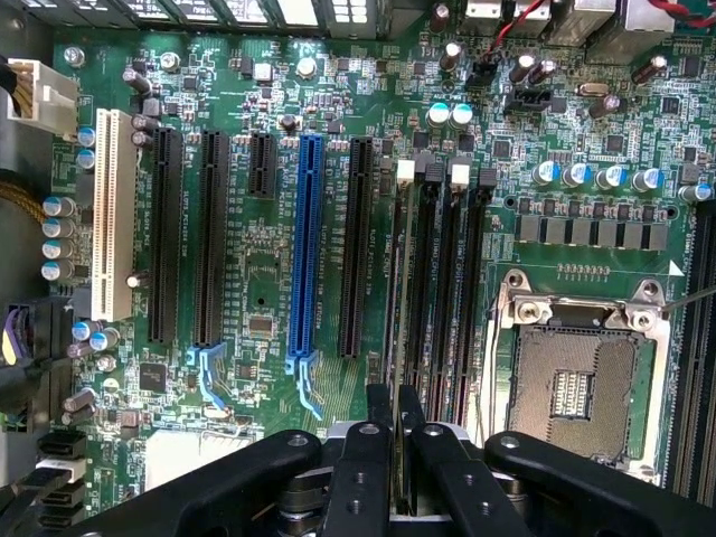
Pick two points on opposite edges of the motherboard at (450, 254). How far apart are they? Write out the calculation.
Physical size ≈ 27.5 cm
Edges: (44, 273), (695, 243)
Size in the image = √((695 - 44)² + (273 - 243)²) = 652 px
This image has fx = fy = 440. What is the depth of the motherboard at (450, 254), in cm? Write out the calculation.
Distance = focal length × physical size / size in the image = 440 × 27.5 / 652 = 18.6 cm
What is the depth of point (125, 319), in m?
0.195
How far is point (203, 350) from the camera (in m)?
0.181
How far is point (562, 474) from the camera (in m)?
0.089
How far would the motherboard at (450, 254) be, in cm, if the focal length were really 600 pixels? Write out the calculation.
Distance = focal length × physical size / size in the image = 600 × 27.5 / 652 = 25.3 cm
